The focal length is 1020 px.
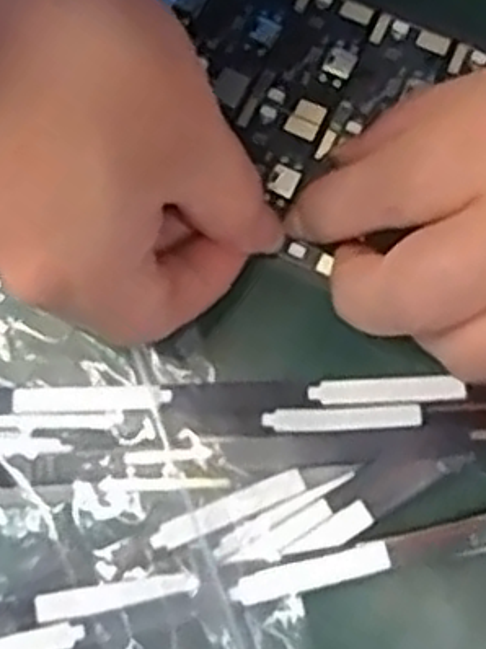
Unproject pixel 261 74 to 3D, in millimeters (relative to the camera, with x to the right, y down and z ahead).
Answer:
(5, -67, 267)

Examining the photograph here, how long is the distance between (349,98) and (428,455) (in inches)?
3.72

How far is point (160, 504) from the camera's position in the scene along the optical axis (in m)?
0.25

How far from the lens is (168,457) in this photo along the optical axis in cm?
24.6

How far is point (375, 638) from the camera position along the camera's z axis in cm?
25.1

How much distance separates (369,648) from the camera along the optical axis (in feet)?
0.83

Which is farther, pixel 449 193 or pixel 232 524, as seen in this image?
pixel 232 524

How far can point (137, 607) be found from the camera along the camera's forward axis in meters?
0.24

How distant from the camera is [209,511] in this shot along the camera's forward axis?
0.25 m

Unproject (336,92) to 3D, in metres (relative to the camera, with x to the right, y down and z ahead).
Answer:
(0.025, -0.062, 0.264)

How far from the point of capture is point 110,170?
7.72 inches

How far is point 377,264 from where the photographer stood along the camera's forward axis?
0.23 metres

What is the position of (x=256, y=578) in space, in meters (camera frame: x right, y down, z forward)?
(0.004, 0.058, 0.243)

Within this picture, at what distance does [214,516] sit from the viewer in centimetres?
24.7

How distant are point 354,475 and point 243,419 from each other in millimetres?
30

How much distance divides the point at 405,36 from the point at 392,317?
8.7 cm

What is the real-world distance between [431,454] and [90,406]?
0.08m

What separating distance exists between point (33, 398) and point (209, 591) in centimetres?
6.2

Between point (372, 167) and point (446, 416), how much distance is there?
62 millimetres
